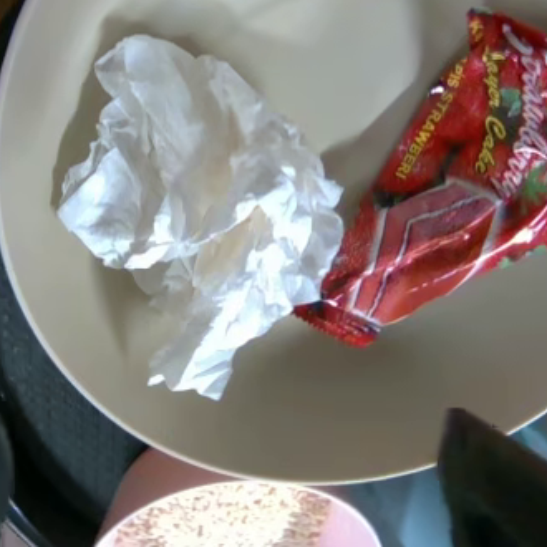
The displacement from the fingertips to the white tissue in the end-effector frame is 0.7 cm left, 2.0 cm up and 6.9 cm forward.
